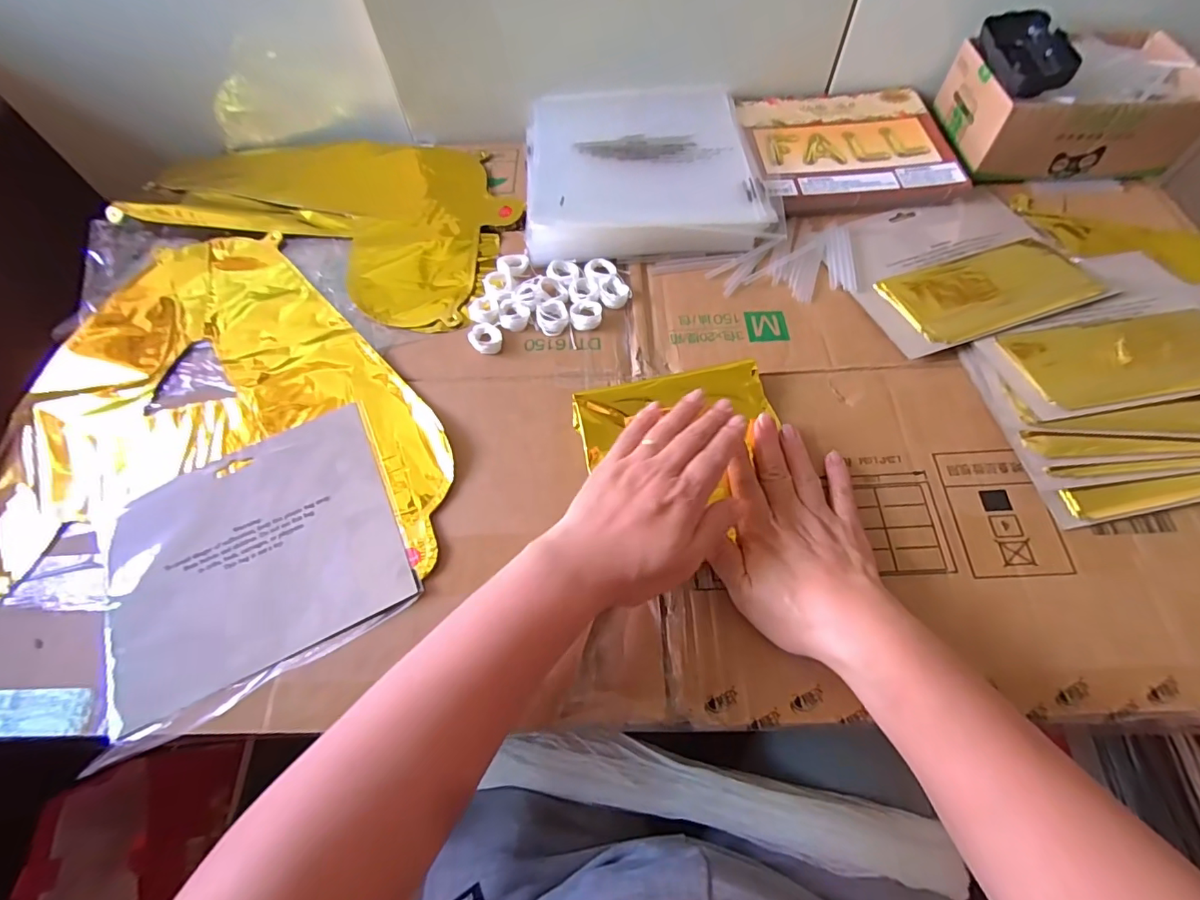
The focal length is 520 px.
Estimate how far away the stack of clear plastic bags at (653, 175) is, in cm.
50.6
